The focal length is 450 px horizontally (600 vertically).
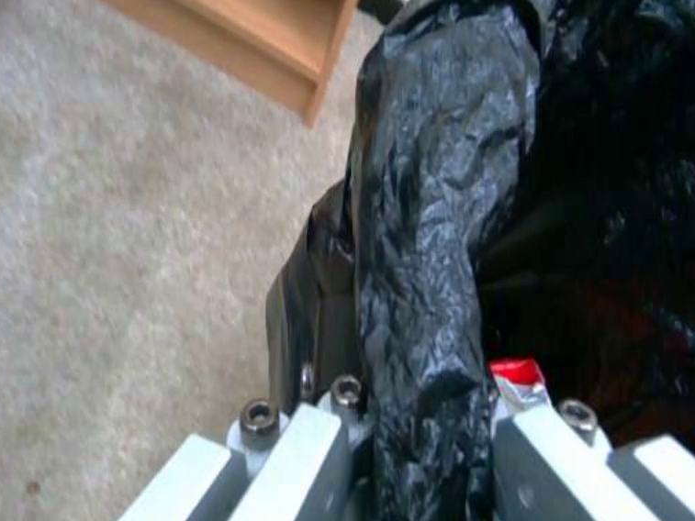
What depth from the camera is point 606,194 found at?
197 mm

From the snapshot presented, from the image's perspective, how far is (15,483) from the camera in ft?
1.05

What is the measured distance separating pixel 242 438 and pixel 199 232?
0.42 meters

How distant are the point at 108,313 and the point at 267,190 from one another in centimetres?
21.8

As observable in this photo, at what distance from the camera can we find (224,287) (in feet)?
1.54

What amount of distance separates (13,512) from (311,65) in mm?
475

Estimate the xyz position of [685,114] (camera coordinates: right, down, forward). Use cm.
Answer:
(12.9, -4.2, 17.3)

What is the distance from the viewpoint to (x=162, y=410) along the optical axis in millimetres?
388

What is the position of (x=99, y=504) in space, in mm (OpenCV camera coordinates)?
(-191, 141, 337)

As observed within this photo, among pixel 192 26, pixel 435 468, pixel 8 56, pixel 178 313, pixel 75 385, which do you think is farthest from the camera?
pixel 192 26

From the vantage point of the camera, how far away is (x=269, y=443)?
9.3 cm

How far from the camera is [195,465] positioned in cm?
8.0

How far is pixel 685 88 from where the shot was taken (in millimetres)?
169

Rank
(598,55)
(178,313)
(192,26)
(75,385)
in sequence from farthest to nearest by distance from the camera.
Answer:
(192,26) > (178,313) > (75,385) > (598,55)

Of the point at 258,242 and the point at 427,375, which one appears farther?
the point at 258,242

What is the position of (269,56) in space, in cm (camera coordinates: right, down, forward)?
(-10.3, -20.1, 59.8)

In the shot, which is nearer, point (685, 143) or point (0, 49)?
point (685, 143)

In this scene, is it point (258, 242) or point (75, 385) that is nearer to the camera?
point (75, 385)

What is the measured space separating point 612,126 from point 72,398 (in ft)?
1.31

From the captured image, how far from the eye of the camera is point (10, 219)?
0.41 meters

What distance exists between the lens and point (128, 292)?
424mm

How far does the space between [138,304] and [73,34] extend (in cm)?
29.4

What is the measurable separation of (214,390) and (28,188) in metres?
0.23
